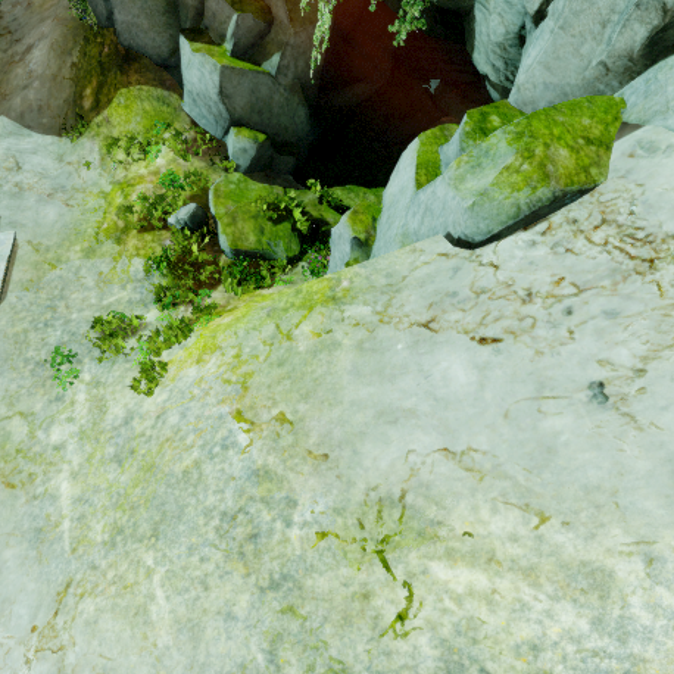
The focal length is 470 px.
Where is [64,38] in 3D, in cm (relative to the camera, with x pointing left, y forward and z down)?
(819, 1355, -894)

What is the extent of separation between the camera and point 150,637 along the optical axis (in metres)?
6.57

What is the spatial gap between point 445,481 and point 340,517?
4.60 feet

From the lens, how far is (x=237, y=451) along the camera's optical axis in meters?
7.27

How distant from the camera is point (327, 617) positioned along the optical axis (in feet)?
19.0

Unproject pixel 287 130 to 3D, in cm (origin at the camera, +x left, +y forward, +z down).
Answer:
(148, 1373, -618)

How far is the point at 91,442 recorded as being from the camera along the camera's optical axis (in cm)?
931

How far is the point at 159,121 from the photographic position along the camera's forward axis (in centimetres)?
1357

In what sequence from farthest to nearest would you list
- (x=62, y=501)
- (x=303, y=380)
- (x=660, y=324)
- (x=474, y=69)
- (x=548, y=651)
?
(x=474, y=69) → (x=62, y=501) → (x=303, y=380) → (x=660, y=324) → (x=548, y=651)

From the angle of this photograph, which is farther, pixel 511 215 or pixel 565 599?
pixel 511 215

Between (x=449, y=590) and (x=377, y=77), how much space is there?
15.0m

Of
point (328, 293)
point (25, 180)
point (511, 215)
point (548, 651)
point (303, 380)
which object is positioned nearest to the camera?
point (548, 651)

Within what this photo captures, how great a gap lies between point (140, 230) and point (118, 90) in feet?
14.9

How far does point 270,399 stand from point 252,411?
378 millimetres

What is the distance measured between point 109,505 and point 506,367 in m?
7.04

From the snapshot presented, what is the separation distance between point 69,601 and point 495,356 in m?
7.55

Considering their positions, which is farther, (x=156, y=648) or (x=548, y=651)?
(x=156, y=648)

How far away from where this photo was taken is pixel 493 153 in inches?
260

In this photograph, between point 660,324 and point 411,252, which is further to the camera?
point 411,252

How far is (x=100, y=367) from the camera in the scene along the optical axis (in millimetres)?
10748

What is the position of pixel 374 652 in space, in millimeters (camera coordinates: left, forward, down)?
(-418, 5530, 3572)

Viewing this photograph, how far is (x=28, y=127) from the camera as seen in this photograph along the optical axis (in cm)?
1399

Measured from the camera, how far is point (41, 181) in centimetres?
1332
